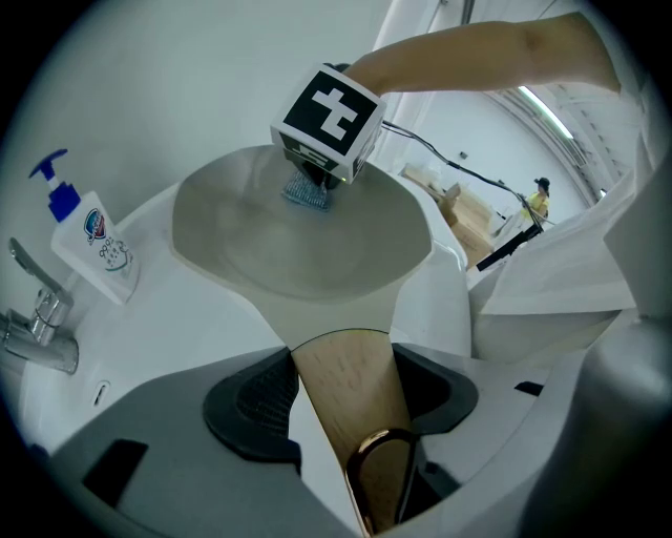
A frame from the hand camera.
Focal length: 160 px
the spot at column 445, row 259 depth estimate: 11.3 in
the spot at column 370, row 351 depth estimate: 2.9 in
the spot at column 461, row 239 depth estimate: 56.0 in
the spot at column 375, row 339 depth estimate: 3.1 in
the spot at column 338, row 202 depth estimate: 11.3 in
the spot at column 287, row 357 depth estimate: 2.8 in
